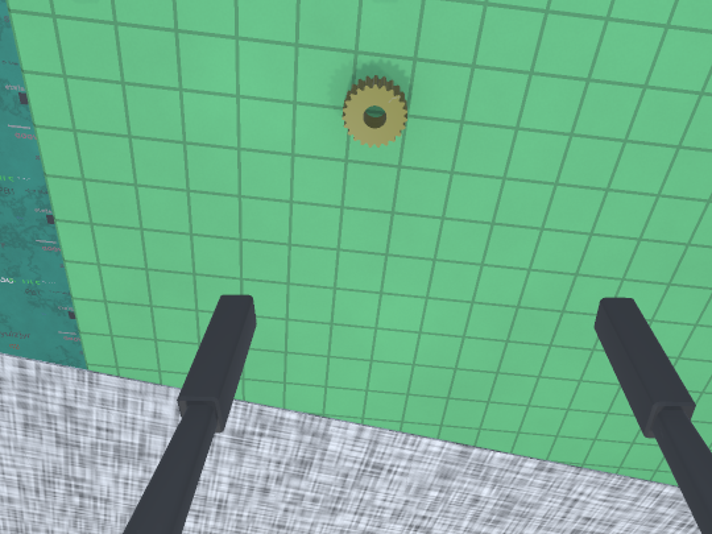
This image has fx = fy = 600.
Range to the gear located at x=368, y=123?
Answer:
19.9 cm
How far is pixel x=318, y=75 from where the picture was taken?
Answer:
19.8 cm
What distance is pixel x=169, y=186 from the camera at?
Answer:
22.5 cm
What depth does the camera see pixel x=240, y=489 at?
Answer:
32.7 cm
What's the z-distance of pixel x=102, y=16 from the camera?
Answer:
19.1 cm
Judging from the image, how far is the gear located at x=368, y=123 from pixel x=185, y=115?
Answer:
6.4 cm
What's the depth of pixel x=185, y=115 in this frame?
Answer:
20.8 cm
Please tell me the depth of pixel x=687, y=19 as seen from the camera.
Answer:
18.1 cm
